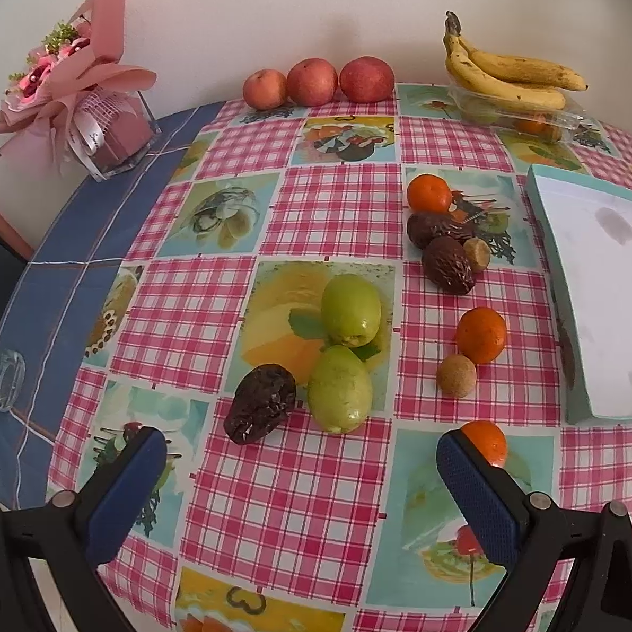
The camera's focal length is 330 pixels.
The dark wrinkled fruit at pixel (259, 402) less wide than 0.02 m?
No.
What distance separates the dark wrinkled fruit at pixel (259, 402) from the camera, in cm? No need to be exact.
19
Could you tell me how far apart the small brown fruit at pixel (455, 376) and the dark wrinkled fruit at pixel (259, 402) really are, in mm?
121
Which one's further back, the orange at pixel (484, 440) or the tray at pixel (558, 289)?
tray
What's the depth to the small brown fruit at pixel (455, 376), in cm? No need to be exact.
18
